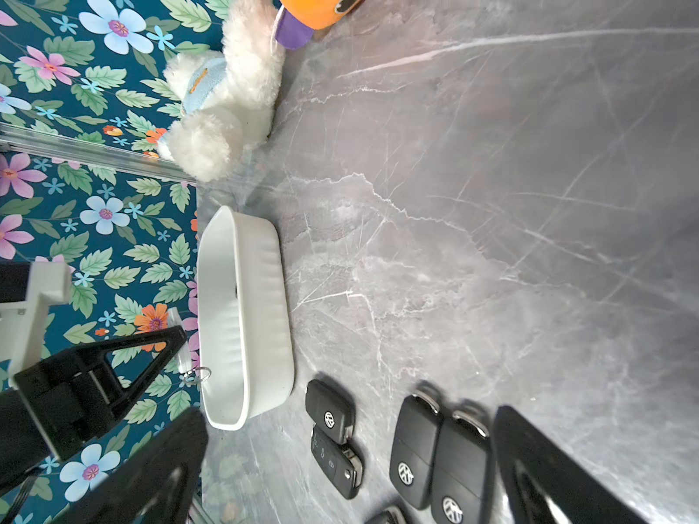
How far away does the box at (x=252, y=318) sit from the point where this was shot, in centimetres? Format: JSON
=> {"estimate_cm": 30.8}
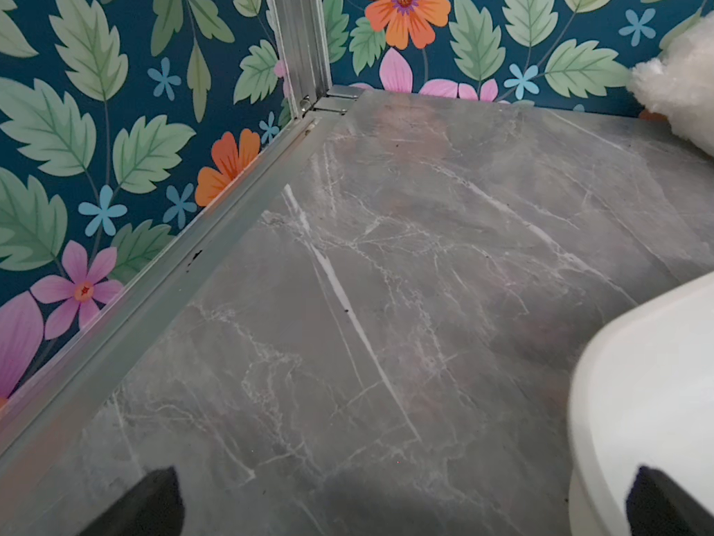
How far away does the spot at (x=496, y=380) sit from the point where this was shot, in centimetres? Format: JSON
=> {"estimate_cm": 21.5}
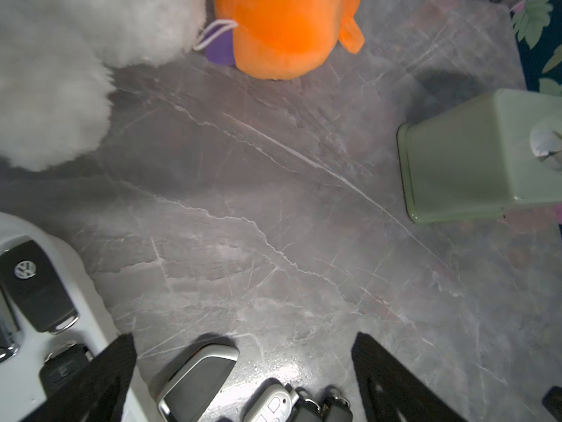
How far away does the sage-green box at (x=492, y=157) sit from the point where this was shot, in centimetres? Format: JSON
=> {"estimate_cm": 26.9}
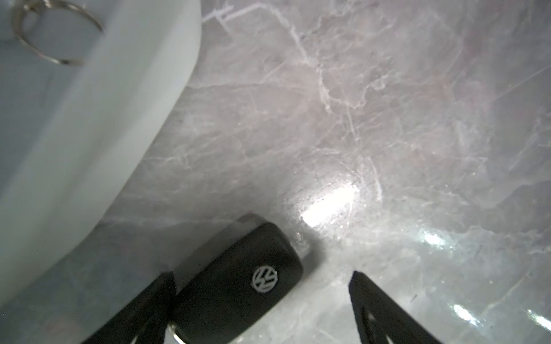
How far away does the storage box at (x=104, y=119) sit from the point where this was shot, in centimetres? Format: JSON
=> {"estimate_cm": 8.5}
